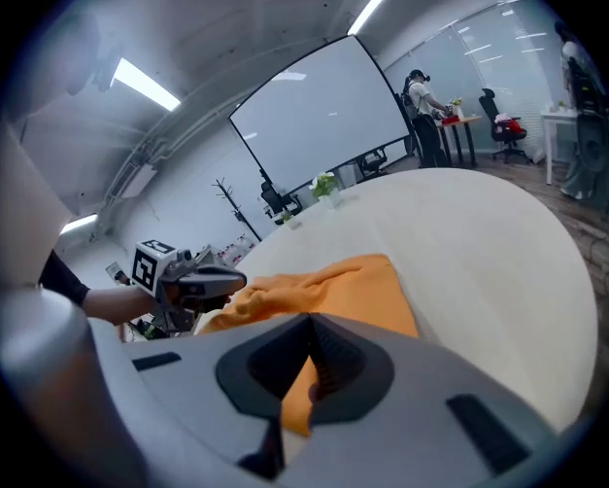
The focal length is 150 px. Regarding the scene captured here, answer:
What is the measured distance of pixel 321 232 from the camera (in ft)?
1.531

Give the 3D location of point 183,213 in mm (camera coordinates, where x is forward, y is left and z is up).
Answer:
(2787, 2782, 686)

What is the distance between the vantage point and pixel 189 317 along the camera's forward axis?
0.201 m

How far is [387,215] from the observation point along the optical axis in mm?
336

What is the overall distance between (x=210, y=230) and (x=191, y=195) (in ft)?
2.903

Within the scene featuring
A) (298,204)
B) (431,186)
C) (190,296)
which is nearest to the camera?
(190,296)

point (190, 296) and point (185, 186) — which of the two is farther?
point (185, 186)

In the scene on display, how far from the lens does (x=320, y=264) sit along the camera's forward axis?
0.328 m

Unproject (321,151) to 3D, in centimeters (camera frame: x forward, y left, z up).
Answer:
(100.1, -12.1, 71.1)

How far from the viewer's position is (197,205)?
278.8 centimetres

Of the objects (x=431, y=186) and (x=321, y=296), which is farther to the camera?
(x=431, y=186)

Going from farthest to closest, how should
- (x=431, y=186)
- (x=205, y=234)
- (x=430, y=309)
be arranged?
1. (x=205, y=234)
2. (x=431, y=186)
3. (x=430, y=309)

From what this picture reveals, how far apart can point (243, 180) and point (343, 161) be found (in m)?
2.442

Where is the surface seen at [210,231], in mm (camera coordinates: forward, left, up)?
(3016, 2142, 270)

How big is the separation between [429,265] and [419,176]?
42.8cm

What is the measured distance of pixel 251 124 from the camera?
969 millimetres

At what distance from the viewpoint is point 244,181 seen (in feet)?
9.082

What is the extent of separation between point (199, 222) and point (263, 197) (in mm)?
1643

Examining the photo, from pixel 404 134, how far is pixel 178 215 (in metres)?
4.166

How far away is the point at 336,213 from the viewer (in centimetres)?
53.2

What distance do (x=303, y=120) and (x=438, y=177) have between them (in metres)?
1.002

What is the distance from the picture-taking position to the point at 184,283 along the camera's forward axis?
0.608 feet

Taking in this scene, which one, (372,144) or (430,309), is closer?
(430,309)
